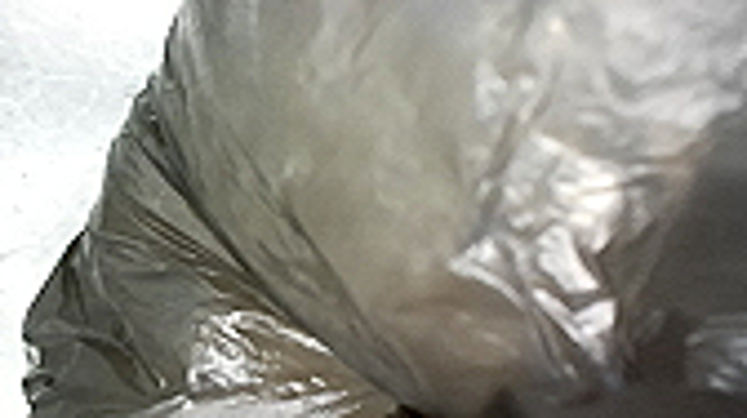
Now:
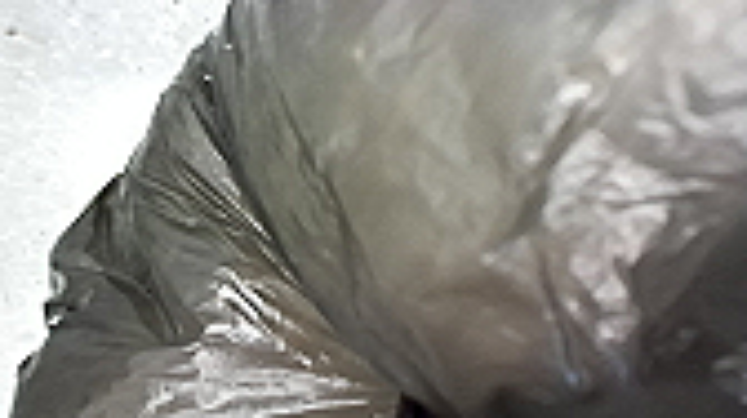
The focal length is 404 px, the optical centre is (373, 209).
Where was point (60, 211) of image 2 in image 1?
out of view
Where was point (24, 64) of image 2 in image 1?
out of view
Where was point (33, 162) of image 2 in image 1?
out of view
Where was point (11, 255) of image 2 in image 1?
out of view
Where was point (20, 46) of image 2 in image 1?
out of view
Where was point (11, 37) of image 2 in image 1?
out of view
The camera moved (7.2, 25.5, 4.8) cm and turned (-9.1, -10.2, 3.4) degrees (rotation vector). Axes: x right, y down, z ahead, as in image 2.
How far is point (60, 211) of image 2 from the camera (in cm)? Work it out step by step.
In image 1: out of view, so can't triangulate
Estimated depth ≈ 55.0 cm
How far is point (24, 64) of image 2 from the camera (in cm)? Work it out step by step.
In image 1: out of view, so can't triangulate
Estimated depth ≈ 50.7 cm
